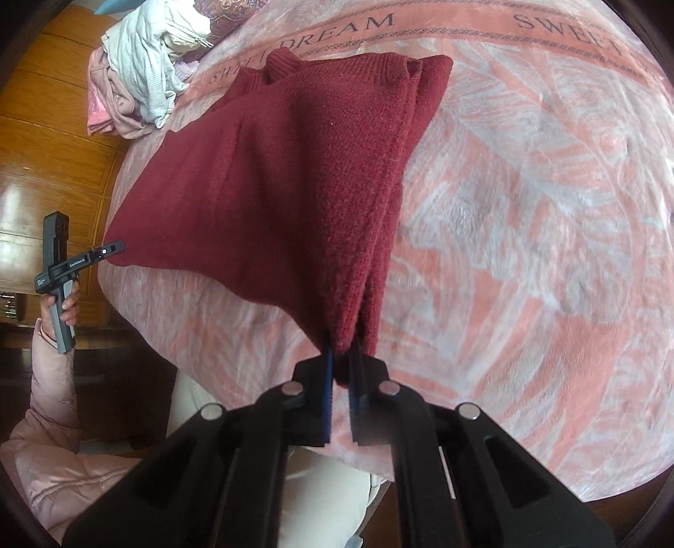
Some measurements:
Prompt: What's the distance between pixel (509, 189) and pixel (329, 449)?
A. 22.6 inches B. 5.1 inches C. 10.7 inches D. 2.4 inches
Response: C

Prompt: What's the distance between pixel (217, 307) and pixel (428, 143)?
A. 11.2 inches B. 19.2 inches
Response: A

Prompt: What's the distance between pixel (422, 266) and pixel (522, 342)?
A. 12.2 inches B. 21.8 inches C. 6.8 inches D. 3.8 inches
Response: D

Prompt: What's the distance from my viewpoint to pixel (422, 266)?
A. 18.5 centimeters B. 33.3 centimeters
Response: A

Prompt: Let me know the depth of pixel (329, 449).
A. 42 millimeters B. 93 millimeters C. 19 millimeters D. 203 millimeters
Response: D

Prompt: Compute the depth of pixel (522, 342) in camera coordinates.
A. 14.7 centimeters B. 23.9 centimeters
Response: A

